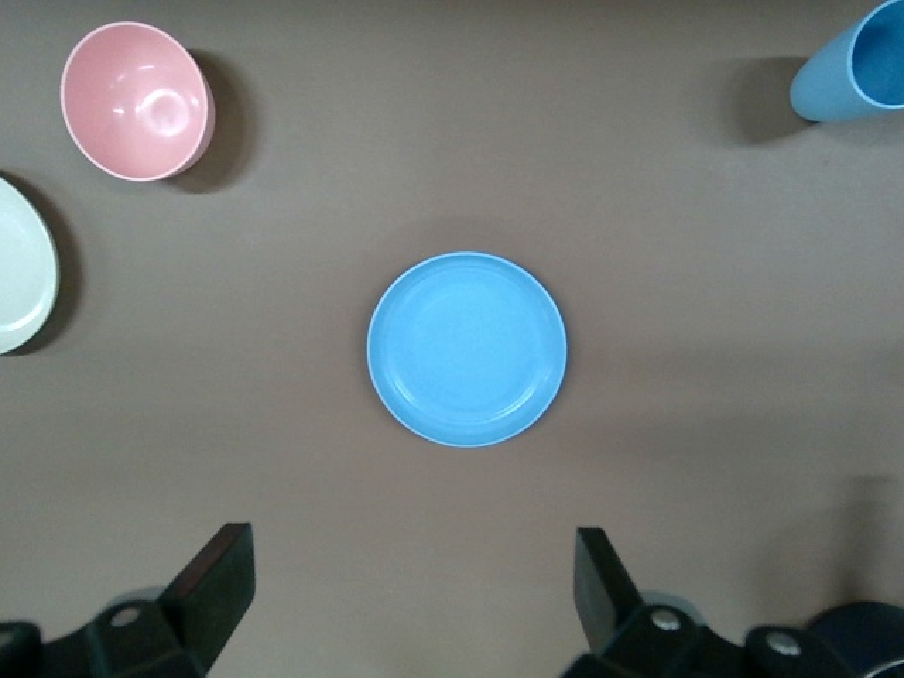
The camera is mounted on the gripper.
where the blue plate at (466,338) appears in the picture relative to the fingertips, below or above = above
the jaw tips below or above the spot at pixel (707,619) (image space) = above
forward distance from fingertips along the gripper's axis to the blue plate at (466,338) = 40 cm
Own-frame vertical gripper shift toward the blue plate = up
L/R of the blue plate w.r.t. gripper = right
